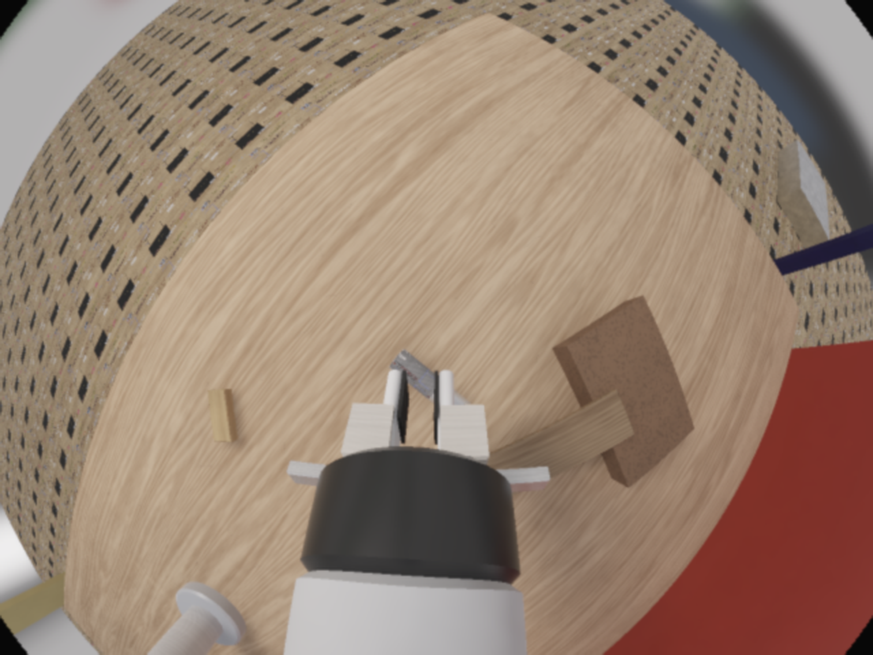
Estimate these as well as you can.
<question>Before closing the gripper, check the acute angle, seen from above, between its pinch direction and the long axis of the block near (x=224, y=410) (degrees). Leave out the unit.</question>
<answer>83</answer>
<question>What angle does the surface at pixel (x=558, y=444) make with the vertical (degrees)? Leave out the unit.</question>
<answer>73</answer>
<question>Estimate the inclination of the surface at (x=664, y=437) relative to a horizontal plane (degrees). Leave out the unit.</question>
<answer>0</answer>
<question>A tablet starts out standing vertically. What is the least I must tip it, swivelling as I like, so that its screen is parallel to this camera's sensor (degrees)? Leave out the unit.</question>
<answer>83</answer>
